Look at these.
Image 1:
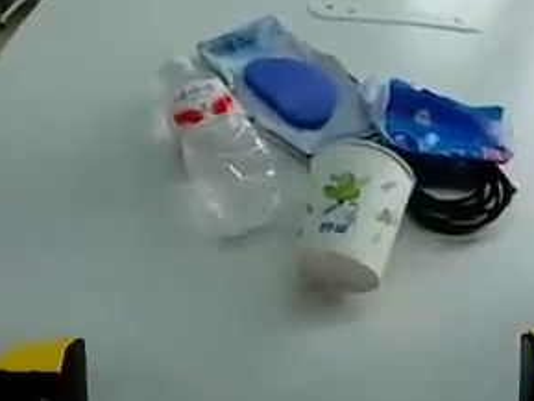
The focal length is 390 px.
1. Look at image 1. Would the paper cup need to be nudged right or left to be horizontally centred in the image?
Left.
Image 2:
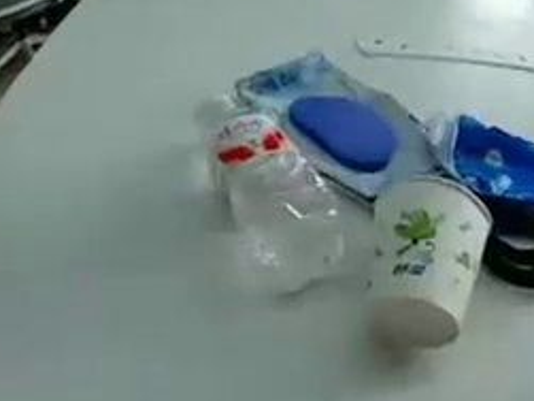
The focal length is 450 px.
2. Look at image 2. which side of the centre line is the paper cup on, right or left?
Right.
